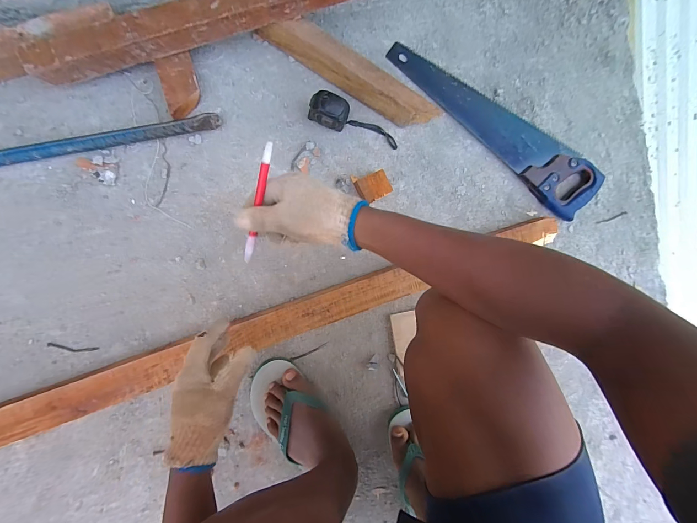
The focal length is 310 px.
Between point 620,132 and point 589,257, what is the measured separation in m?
0.280

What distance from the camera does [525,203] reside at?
25.75 inches

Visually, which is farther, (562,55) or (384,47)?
(562,55)

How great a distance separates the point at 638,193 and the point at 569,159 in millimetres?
208

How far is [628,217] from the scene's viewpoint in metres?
0.681

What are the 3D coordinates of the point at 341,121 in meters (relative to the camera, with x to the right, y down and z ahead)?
(-0.013, -0.264, 0.581)

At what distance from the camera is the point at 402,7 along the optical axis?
0.576m

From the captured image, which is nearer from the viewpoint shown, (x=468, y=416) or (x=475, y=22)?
(x=468, y=416)

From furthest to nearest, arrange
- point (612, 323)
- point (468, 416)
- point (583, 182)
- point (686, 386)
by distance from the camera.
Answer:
point (583, 182) → point (468, 416) → point (612, 323) → point (686, 386)

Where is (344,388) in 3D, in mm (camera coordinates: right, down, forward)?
(-8, 251, 607)

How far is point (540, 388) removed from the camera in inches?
13.05

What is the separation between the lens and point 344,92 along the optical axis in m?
0.567

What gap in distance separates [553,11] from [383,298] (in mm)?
708

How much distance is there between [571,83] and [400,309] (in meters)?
0.620

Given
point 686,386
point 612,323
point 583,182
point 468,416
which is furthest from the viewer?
point 583,182

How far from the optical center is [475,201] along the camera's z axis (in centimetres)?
64.1

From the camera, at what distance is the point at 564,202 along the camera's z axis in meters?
0.651

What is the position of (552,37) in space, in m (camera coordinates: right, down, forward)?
(0.441, -0.484, 0.664)

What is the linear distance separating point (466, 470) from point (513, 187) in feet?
1.763

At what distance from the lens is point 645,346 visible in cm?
24.4

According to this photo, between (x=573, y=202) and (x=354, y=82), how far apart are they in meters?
0.518

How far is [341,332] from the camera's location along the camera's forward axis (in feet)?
2.002

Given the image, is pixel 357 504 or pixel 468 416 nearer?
pixel 468 416
